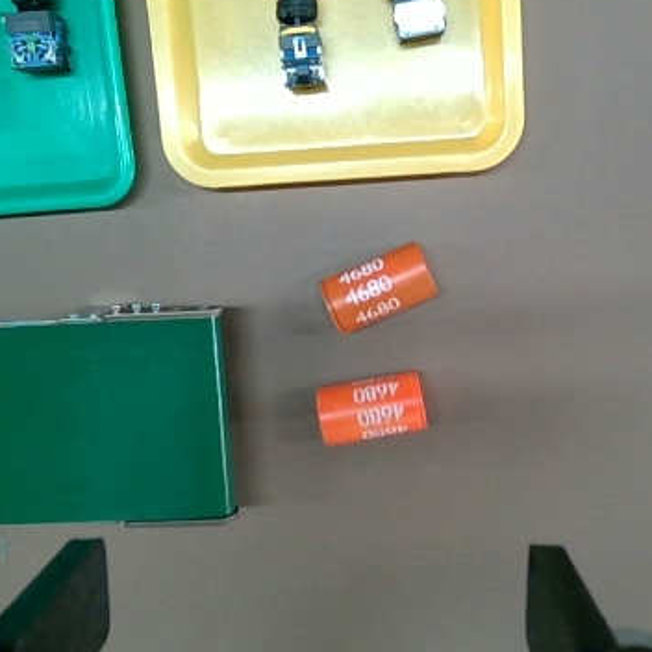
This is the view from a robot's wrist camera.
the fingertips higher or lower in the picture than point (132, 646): Higher.
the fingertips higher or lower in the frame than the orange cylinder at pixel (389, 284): Lower.
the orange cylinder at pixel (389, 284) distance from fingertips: 39 cm.
